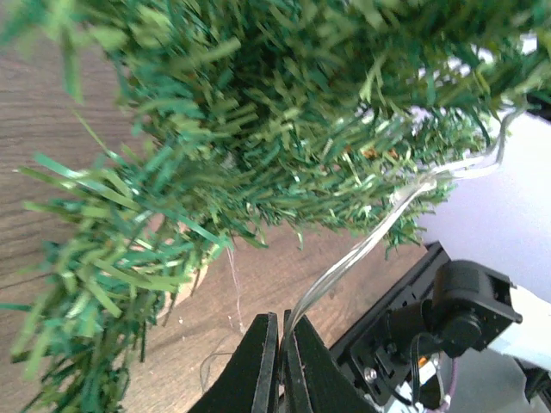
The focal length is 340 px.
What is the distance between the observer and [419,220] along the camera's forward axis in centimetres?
70.7

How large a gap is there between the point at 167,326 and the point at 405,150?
0.23 meters

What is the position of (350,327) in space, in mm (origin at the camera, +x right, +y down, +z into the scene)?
(89, 146, 417)

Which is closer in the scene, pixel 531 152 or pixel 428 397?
pixel 428 397

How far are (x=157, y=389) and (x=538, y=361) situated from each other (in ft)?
1.21

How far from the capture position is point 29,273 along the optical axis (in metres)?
0.24

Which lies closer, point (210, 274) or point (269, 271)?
point (210, 274)

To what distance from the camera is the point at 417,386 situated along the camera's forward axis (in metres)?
0.40

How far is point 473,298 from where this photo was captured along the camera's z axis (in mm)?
335

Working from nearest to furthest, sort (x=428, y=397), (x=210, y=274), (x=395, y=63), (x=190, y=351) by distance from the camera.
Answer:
(x=395, y=63) < (x=190, y=351) < (x=210, y=274) < (x=428, y=397)

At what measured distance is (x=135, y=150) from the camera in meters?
0.35

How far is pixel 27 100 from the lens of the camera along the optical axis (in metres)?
0.30

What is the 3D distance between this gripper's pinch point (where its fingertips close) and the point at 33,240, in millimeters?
242

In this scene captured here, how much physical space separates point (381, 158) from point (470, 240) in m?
0.59

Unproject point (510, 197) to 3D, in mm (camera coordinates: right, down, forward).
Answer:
(414, -22, 596)

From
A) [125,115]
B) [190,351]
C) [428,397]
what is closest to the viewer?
[190,351]

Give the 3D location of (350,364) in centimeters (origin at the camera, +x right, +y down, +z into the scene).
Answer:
(8.0, 17.2, 37.2)

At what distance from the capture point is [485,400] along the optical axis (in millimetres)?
503

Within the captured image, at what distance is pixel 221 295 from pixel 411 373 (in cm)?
26.5

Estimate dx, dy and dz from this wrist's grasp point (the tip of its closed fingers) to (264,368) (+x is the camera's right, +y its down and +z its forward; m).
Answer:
(-0.003, -0.004, -0.031)

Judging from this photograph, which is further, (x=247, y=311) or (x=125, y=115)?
(x=125, y=115)

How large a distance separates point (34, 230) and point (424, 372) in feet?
1.55

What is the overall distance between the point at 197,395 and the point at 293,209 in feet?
0.60

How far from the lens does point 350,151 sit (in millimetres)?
154

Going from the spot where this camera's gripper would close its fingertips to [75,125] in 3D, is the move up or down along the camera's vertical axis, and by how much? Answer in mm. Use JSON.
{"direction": "up", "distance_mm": 116}

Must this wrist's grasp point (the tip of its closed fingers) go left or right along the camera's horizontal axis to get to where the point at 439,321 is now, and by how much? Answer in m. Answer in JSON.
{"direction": "right", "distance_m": 0.172}

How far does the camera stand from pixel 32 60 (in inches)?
12.90
